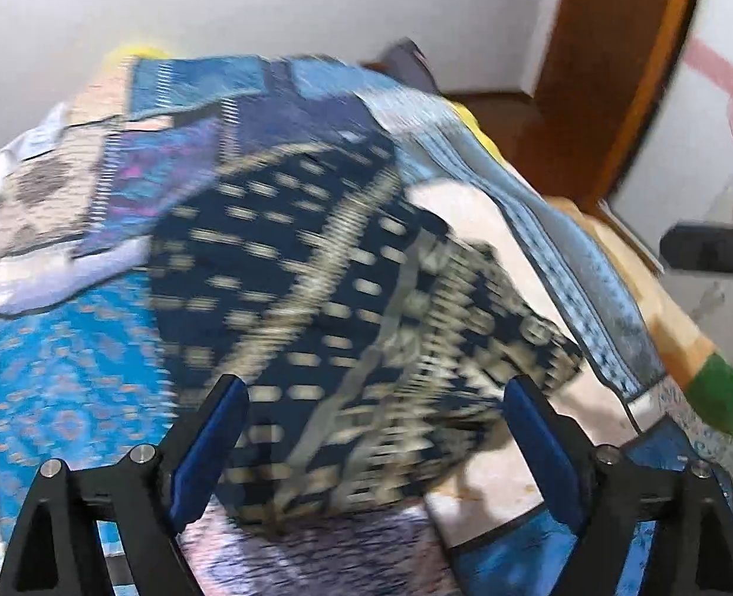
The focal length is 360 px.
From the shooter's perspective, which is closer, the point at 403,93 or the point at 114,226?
the point at 114,226

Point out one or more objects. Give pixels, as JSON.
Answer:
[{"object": "navy patterned garment", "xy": [328, 292]}]

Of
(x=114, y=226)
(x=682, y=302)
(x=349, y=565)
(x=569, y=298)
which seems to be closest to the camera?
(x=349, y=565)

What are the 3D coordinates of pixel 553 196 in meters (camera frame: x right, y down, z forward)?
(0.769, -0.411, 1.309)

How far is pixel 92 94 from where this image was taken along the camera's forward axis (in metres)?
0.43

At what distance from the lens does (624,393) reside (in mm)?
227

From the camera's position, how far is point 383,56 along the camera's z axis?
1335 millimetres

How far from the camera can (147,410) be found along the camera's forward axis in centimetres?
26.1

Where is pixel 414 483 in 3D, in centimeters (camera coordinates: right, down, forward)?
(2.6, 10.3, 18.0)

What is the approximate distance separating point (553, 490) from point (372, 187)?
221 mm

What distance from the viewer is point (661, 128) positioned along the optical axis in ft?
2.62

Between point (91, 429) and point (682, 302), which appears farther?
point (682, 302)

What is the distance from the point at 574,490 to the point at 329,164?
9.77 inches

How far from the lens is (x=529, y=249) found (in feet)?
1.02

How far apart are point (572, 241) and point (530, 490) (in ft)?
0.79

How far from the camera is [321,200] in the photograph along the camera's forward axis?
0.768 ft

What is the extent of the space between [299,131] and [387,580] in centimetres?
44.8

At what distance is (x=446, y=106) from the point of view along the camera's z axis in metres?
0.48
